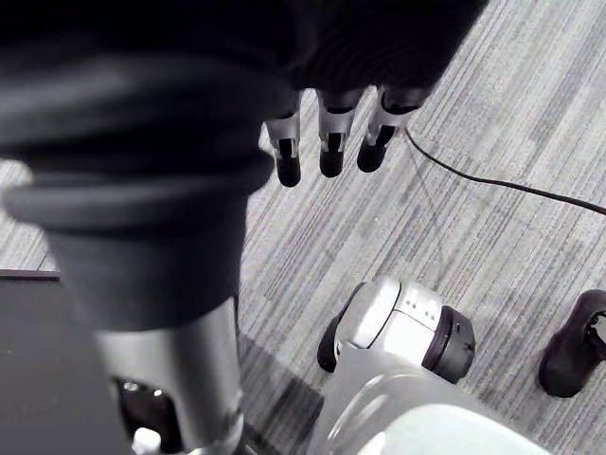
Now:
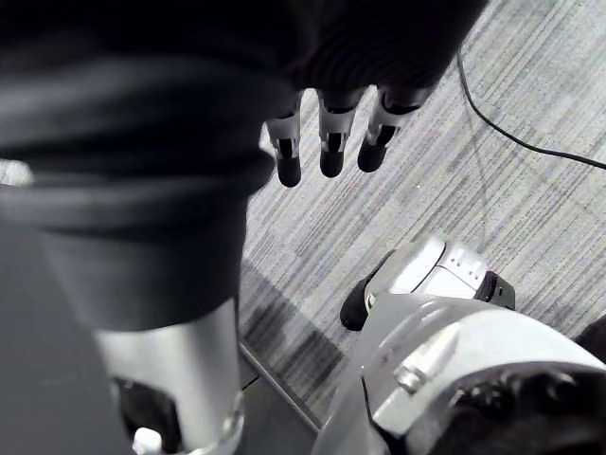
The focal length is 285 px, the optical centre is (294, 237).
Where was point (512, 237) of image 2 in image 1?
[469, 258]
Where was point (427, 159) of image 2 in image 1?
[380, 193]
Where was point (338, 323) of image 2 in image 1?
[316, 366]
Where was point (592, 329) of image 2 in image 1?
[556, 340]
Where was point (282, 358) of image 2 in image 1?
[262, 414]
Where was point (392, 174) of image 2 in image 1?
[350, 210]
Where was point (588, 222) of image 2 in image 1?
[533, 237]
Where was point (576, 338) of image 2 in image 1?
[543, 352]
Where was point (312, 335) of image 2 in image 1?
[292, 383]
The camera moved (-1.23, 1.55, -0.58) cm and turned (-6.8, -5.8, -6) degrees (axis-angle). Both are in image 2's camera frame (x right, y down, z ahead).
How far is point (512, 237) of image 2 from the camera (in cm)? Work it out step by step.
In image 1: (469, 258)
Lens distortion: small
With the camera's turn undone = (469, 258) rotated by (6.8, 5.8, 6) degrees = (509, 245)
Disparity in y = 245 - 237 = 8 px, too small to triangulate
Estimated depth ≈ 49.0 cm
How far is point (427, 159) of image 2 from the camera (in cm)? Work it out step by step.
In image 1: (380, 193)
Lens distortion: small
With the camera's turn undone = (380, 193) rotated by (6.8, 5.8, 6) degrees = (421, 167)
Disparity in y = 167 - 159 = 8 px, too small to triangulate
Estimated depth ≈ 54.0 cm
